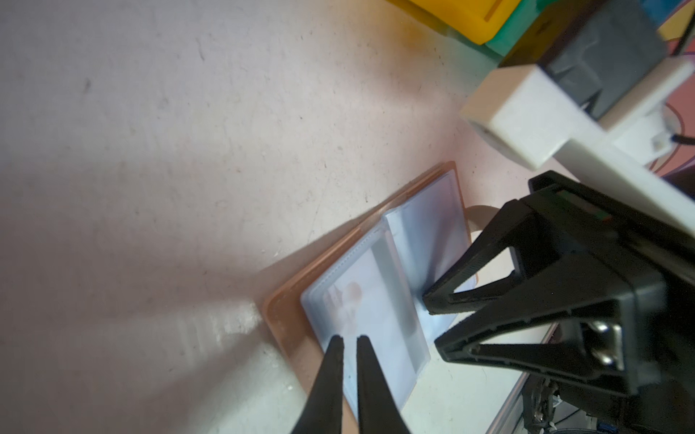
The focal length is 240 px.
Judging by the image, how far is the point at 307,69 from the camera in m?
0.106

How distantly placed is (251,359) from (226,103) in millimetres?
94

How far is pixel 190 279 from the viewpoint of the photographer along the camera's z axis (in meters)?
0.085

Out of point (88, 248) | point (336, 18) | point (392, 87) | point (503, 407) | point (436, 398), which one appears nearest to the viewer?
point (88, 248)

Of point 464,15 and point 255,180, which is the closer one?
point 255,180

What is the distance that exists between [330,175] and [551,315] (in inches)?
4.62

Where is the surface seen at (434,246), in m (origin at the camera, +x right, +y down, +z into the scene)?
(0.061, 0.022, 0.173)

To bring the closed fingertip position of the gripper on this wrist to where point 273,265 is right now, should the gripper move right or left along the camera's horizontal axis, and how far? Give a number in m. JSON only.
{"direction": "left", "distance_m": 0.032}

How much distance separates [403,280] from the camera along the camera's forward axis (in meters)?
0.154

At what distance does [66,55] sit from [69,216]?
0.040 m

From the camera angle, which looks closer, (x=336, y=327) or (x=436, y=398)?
(x=336, y=327)

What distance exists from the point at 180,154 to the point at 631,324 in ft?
0.598

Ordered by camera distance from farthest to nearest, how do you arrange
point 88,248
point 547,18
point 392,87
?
point 392,87
point 547,18
point 88,248

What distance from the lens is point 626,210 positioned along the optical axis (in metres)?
0.110

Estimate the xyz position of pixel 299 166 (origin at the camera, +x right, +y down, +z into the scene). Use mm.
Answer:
(-21, -19, 106)

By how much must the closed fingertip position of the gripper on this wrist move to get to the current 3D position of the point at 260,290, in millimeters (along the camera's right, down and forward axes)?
(-36, -21, 4)

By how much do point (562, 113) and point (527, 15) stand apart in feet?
0.381

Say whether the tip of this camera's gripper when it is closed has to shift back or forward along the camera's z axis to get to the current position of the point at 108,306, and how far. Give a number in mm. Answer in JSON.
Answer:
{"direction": "back", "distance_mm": 23}

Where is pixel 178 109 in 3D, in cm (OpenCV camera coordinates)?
(-5.6, -3.2, 7.9)

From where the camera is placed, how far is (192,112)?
0.268 feet

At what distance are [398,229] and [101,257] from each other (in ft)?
0.419

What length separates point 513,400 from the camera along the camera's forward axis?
27.8 centimetres

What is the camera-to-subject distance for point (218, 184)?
0.287 ft

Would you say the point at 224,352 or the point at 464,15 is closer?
the point at 224,352

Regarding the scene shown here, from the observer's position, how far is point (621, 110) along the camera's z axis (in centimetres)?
8.0

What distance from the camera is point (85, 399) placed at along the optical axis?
0.231 ft

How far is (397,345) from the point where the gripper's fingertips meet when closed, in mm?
69
